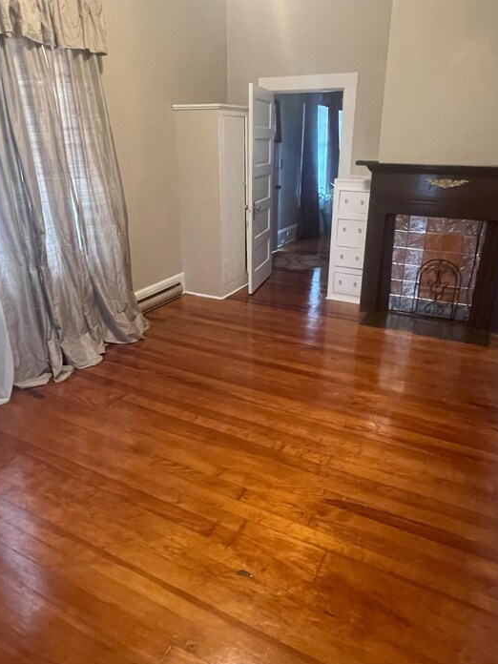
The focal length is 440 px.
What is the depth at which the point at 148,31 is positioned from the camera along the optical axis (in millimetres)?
3318

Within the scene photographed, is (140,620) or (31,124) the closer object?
(140,620)

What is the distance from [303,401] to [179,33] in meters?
3.24

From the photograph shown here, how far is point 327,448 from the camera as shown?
217 centimetres

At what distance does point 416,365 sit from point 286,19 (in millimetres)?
3349

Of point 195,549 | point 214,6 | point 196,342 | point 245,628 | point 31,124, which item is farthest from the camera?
point 214,6

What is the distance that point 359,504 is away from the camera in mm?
1839

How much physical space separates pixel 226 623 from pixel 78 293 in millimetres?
2184

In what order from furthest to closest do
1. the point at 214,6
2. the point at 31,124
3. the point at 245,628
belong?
the point at 214,6
the point at 31,124
the point at 245,628

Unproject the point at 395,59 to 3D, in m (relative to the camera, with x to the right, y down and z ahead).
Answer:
(1.10, -2.04, 3.18)

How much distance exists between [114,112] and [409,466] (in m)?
3.03

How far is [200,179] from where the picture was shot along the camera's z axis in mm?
3855

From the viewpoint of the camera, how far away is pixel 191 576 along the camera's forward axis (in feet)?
5.15

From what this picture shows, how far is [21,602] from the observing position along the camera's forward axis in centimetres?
150

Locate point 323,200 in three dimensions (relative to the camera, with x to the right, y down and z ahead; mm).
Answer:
(1183, -2071, 6833)

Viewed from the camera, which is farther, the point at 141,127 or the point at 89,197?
the point at 141,127

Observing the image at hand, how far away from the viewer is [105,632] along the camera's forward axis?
1.40 m

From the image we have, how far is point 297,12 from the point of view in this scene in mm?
3871

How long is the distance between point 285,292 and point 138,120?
2.01 m

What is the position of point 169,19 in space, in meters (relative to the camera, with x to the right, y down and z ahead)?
(-0.64, -2.54, 3.50)

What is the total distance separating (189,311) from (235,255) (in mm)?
768

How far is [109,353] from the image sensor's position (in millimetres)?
3134

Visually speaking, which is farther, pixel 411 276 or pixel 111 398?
pixel 411 276
